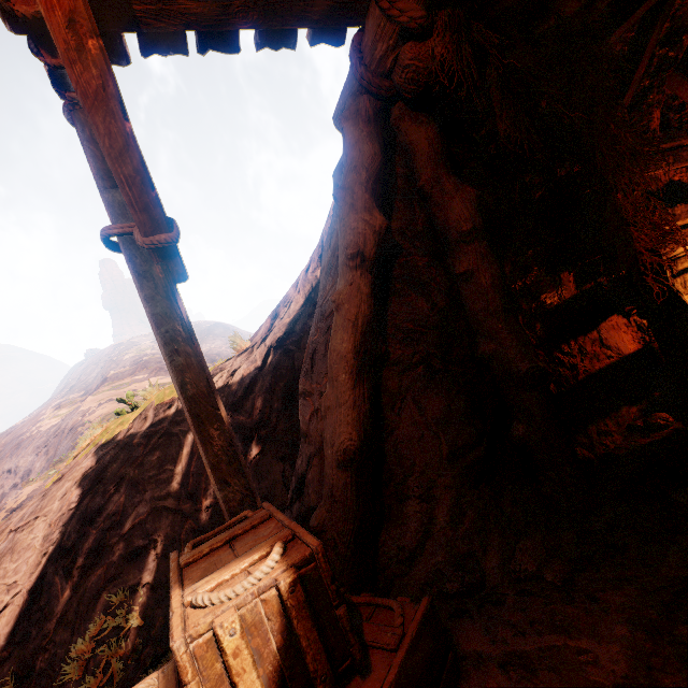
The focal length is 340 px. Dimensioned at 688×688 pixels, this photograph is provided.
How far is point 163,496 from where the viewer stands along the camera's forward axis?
3969 millimetres

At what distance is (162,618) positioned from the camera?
310 cm

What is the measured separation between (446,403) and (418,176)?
6.73 feet

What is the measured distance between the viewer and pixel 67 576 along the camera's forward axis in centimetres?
354

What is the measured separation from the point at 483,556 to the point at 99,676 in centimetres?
327

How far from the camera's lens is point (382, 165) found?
303 centimetres

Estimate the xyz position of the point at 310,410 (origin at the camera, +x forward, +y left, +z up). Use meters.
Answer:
(3.18, 0.31, -0.61)

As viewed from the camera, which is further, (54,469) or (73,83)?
(54,469)

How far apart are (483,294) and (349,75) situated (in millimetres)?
2272

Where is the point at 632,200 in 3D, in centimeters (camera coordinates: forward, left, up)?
(331, -278, 138)

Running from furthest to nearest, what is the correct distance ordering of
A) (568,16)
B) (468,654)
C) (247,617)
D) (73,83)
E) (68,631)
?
(568,16) > (68,631) > (468,654) > (73,83) > (247,617)

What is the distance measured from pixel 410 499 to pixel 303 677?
1420 mm

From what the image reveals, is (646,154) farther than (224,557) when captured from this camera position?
Yes

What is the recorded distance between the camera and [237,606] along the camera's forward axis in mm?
1425

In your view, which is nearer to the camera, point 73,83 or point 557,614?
point 73,83

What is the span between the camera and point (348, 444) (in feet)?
7.87

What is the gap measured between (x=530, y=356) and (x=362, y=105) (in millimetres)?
2619

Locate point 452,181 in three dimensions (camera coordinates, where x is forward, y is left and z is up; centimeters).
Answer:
(301, -94, 142)

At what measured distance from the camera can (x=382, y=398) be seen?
2.90 m

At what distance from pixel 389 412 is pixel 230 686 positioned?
191cm

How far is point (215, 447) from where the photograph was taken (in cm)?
246

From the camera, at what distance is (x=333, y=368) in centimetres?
266

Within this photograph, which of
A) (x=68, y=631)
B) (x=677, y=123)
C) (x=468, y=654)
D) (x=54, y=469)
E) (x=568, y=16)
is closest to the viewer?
(x=468, y=654)
